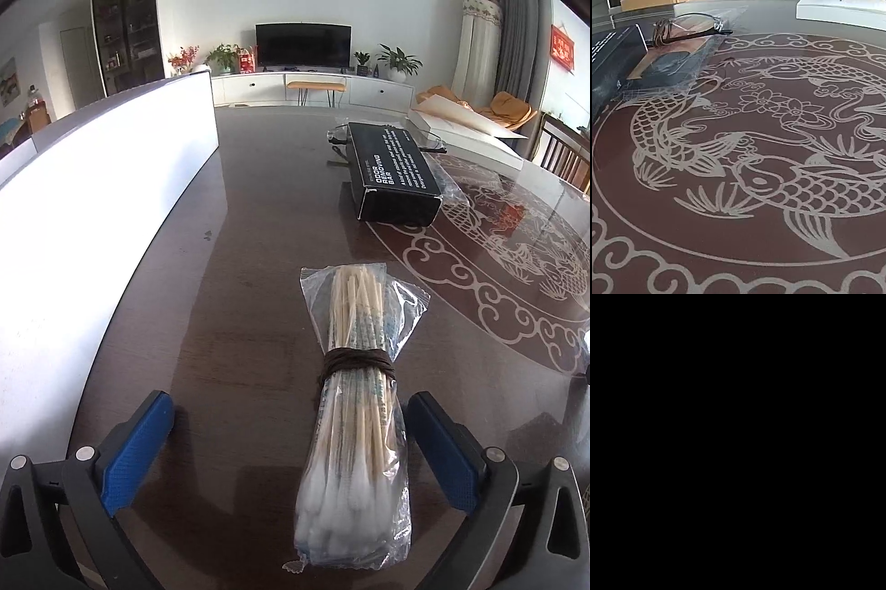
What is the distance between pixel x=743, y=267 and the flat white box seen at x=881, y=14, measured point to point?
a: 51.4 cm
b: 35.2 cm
b
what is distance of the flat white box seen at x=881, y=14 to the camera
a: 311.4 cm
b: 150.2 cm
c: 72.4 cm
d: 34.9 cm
d
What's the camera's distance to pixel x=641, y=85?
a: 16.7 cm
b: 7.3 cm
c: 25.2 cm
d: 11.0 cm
c
